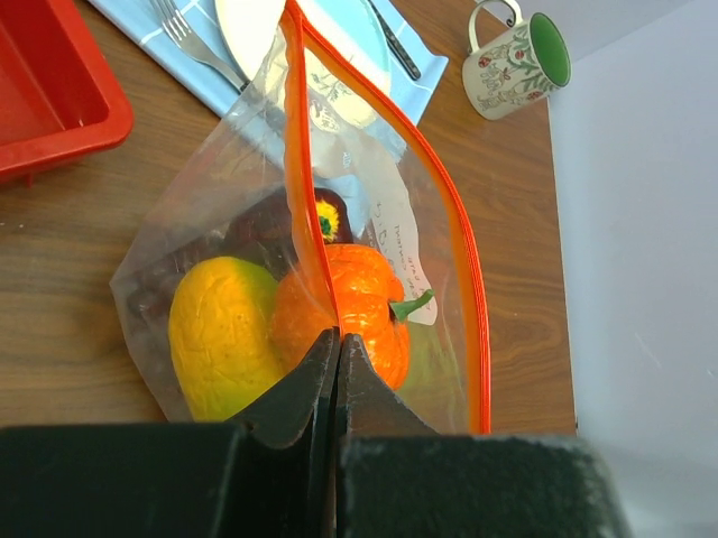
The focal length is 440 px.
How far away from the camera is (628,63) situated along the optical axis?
74.6 cm

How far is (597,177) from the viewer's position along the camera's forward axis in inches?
30.10

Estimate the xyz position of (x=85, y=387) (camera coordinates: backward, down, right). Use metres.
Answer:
(-0.292, 0.077, -0.189)

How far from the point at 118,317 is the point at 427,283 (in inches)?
9.14

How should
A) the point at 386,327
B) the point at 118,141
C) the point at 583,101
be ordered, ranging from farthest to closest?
1. the point at 583,101
2. the point at 118,141
3. the point at 386,327

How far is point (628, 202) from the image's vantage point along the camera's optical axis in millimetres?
719

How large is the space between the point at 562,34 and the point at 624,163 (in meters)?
0.251

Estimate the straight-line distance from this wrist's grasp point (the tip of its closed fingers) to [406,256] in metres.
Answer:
0.072

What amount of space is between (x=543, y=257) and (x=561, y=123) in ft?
0.950

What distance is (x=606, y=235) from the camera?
0.742 m

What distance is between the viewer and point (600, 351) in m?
0.724

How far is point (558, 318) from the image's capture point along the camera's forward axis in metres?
0.694

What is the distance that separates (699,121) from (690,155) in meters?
0.051

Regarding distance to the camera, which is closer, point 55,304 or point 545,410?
point 55,304

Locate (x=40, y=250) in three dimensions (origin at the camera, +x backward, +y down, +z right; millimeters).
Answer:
(-287, -15, -216)

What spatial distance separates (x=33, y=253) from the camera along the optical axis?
284mm

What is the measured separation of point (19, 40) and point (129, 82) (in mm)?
68

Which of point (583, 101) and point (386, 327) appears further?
point (583, 101)

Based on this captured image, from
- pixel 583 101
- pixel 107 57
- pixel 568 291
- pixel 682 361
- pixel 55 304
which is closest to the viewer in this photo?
pixel 55 304

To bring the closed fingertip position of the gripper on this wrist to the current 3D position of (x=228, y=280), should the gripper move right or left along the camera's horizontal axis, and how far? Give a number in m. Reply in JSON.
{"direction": "left", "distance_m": 0.056}

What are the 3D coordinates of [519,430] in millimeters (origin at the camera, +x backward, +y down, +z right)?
(-588, 214, 208)

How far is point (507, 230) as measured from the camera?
2.105ft

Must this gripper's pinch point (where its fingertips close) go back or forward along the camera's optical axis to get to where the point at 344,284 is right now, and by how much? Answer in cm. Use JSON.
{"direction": "forward", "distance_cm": 3.4}

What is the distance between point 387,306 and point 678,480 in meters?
0.679

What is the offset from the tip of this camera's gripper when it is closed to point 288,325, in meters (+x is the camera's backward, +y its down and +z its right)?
(-0.033, -0.002, -0.024)

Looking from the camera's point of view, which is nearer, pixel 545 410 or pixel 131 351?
pixel 131 351

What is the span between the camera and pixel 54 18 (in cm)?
24.7
